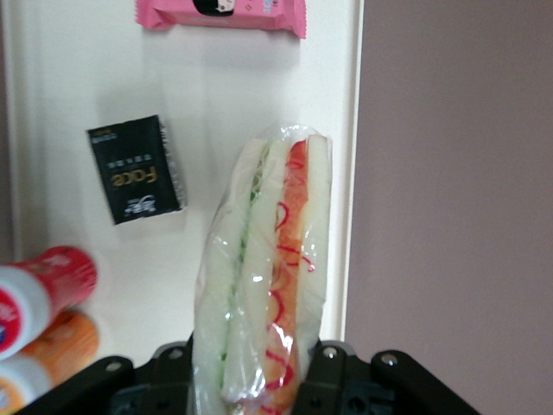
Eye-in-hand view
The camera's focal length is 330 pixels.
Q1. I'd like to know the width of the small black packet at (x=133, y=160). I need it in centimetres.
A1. 5.1 cm, roughly.

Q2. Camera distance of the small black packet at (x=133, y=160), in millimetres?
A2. The small black packet at (x=133, y=160) sits about 238 mm away.

